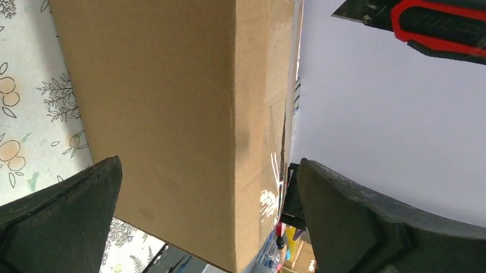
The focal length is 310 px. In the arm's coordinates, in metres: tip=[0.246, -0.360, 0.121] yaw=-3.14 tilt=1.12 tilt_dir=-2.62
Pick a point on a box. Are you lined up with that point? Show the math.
Box: at (180, 36)
Going straight down, the gripper lands at: (60, 123)
Offset right in the image ~ 0.007 m
Offset up in the image ~ 0.059 m
Image right, in the arm's axes = (cos(yaw), sin(yaw)) = (cos(-3.14), sin(-3.14)) = (-1.000, -0.002)
Image up, in the arm's axes = (-sin(yaw), cos(yaw)) = (0.002, -1.000)
Move = offset right * image right + offset up * image up = 0.007 * (-1.000, -0.002) + 0.059 * (0.002, -1.000) = (-0.007, -0.059) m
Goal = tip + move = (0.246, -0.360) + (-0.007, -0.059) = (0.239, -0.419) m
Length of the move = sqrt((-0.007)**2 + (-0.059)**2) = 0.059 m
Lined up (within 0.02 m)? 0.059 >= 0.02, so no
